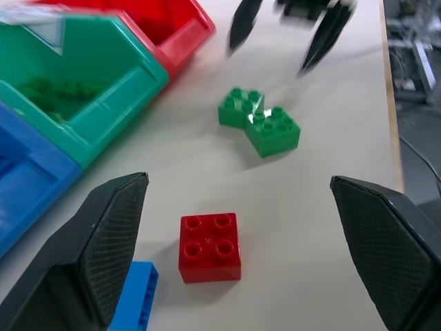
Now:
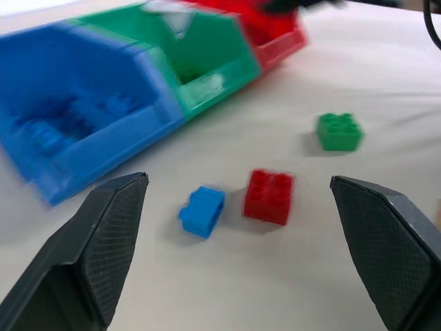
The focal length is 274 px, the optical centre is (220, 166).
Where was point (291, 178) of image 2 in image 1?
[233, 215]
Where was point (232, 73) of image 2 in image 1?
[133, 88]
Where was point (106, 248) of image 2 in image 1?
on the gripper
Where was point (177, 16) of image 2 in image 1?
[45, 26]
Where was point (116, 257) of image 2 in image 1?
on the gripper
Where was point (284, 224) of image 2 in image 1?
[238, 278]
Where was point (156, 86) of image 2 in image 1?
[22, 137]
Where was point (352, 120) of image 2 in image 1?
[283, 114]
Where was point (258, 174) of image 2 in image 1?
[190, 225]
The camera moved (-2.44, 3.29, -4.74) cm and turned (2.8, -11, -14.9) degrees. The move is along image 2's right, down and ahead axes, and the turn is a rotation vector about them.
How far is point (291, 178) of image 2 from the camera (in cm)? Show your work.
In image 1: (233, 215)
Lens distortion: small
Without the rotation = (233, 215) rotated by (-2.8, 11, 14.9) degrees = (271, 239)
Shift in y = 239 - 178 = 61 px
Pixels from centre = 239 - 166 = 73 px
Depth = (focal length × move down - pixels from centre × move ahead) / shift = (274 × 3.29 - 73 × (-4.74)) / 61 = (901.46 - (-346.02)) / 61 = 1247.48 / 61 = 20.5 cm
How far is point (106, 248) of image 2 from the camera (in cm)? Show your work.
In image 1: it moves with the camera, so can't triangulate
Estimated depth ≈ 6.6 cm
